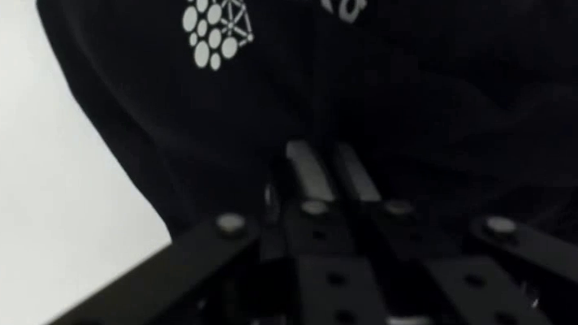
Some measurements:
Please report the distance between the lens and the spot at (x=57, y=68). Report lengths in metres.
0.375 metres
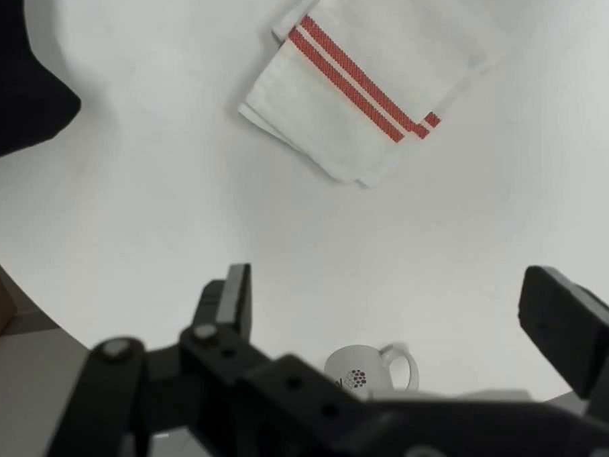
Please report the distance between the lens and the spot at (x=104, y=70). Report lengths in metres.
0.447 metres
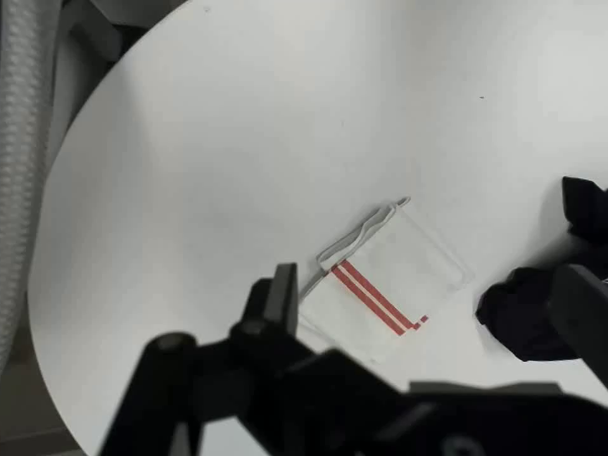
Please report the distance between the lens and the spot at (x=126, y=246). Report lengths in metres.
0.565 metres
